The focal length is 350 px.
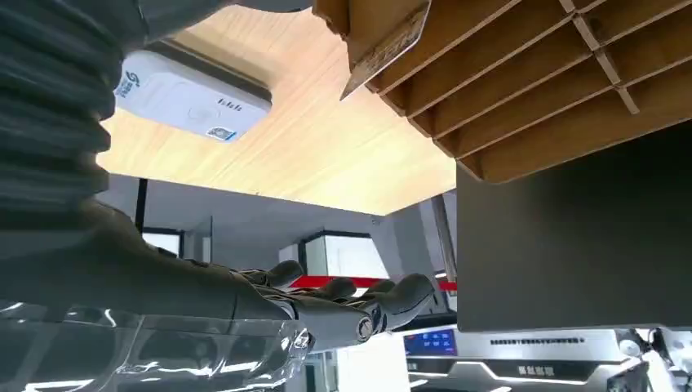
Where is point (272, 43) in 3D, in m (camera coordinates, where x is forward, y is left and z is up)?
(0.290, 0.061, 0.128)

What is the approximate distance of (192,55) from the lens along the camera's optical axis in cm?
29.4

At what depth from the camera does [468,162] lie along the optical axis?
0.26 metres

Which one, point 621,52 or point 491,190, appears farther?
point 491,190

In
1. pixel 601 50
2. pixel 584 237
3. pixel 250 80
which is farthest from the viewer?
pixel 250 80

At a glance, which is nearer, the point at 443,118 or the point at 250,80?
the point at 443,118

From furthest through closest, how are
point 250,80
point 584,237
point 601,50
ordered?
point 250,80 > point 584,237 > point 601,50

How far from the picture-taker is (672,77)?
0.18 metres

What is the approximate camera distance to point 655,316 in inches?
7.46

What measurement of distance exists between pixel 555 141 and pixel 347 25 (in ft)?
0.50

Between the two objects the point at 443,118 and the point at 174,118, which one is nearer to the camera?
the point at 443,118

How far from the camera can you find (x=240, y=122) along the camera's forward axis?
0.35 metres

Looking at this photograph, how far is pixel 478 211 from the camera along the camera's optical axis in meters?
0.31

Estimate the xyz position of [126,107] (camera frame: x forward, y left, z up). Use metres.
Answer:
(0.309, 0.195, 0.080)

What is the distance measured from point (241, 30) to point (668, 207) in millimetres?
313

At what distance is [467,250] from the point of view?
30.3 centimetres

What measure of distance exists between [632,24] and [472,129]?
0.10 m

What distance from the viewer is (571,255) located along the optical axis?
0.24 metres

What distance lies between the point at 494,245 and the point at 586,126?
0.365 ft

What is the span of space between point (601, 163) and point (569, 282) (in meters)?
0.09

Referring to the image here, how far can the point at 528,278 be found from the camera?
253 mm

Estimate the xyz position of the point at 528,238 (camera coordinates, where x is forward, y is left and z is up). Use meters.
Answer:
(0.265, -0.137, -0.030)

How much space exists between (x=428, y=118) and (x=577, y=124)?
0.09m
